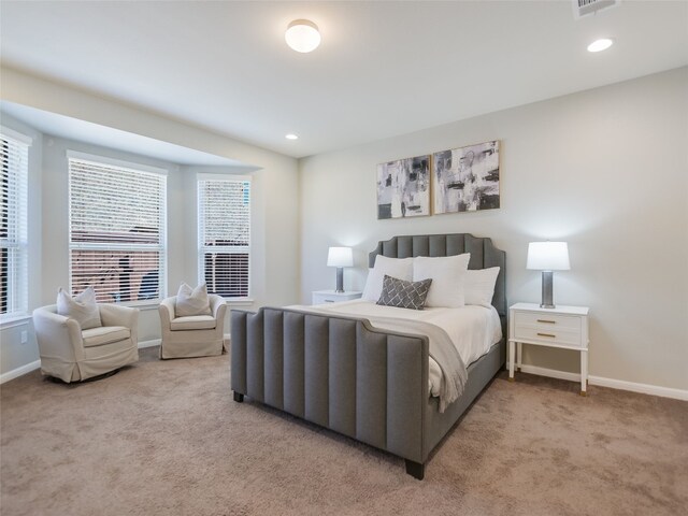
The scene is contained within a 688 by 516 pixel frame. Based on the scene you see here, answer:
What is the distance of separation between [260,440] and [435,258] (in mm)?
2329

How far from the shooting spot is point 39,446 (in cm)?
205

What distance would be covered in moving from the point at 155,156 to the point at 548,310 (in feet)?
15.8

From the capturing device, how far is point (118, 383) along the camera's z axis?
3143 mm

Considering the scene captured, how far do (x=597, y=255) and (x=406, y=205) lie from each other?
6.55ft

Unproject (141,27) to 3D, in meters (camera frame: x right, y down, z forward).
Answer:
(-1.35, -1.54, 2.28)

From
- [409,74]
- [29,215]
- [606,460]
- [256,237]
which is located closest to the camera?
[606,460]

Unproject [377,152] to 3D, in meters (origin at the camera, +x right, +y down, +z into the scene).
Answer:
(0.45, -1.40, 4.52)

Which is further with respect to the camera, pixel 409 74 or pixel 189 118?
pixel 189 118

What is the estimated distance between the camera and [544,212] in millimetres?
3379

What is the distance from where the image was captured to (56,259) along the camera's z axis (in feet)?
12.3

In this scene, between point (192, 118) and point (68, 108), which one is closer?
point (68, 108)

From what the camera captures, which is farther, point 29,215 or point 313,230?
point 313,230

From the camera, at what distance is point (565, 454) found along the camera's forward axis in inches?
79.0

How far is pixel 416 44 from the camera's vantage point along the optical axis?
2.45m

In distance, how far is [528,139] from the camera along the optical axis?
3.45 metres

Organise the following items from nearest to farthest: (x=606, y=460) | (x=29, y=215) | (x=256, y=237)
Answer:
(x=606, y=460) < (x=29, y=215) < (x=256, y=237)

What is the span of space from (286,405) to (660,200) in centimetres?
344

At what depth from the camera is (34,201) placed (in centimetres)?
355

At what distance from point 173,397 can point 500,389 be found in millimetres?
2797

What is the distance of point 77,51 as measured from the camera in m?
2.54

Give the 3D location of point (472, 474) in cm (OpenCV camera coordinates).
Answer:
(68, 114, 180)

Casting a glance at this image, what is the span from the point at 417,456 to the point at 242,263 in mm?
3916
